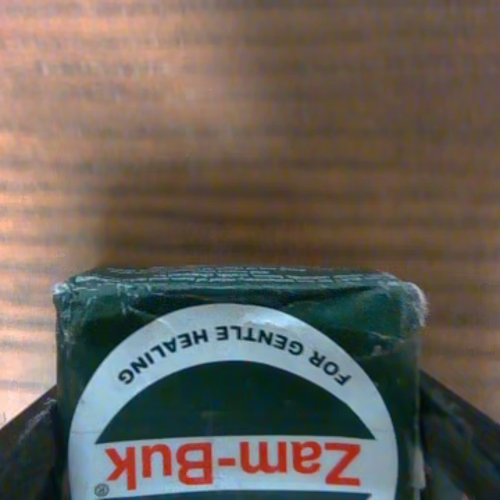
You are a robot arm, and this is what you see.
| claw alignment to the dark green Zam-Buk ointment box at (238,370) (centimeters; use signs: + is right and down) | [0.2, -2.3] |
